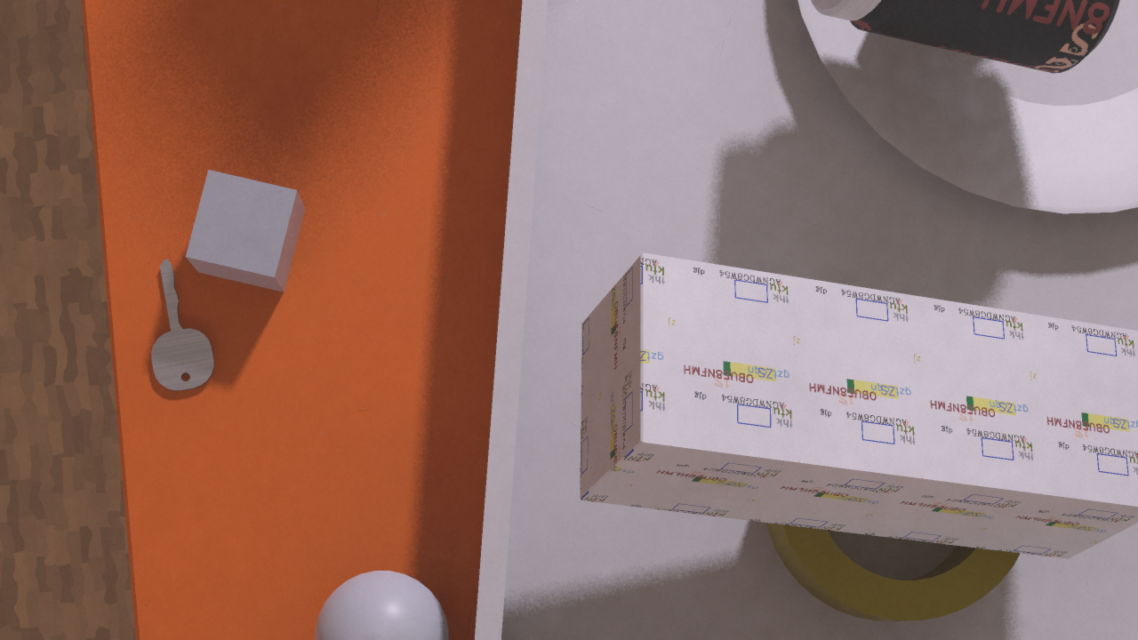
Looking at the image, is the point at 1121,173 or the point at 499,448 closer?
the point at 499,448

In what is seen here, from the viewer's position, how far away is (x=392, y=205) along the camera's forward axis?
93.7 cm

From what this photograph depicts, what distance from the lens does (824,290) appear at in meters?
0.790

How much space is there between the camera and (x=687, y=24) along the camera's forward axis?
0.951 m

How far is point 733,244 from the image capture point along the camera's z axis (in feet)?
3.071

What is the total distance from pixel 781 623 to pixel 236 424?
0.257 metres

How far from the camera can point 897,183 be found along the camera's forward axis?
3.093 ft

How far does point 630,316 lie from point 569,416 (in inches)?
6.22

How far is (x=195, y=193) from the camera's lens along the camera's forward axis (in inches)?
36.79

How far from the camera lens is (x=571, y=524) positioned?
0.915 metres

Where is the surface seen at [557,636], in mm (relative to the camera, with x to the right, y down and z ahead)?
(-5, 139, 907)

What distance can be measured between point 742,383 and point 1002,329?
11.7 cm

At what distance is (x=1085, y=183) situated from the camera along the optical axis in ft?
3.041

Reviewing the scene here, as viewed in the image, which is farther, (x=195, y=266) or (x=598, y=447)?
(x=195, y=266)

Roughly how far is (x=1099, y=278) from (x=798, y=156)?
0.482ft

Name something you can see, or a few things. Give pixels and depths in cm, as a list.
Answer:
- key (180,346): 92.0 cm
- box (857,411): 77.5 cm

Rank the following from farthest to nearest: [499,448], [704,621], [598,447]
[704,621]
[499,448]
[598,447]

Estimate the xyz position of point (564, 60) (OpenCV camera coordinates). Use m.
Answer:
(-0.002, -0.118, 0.946)
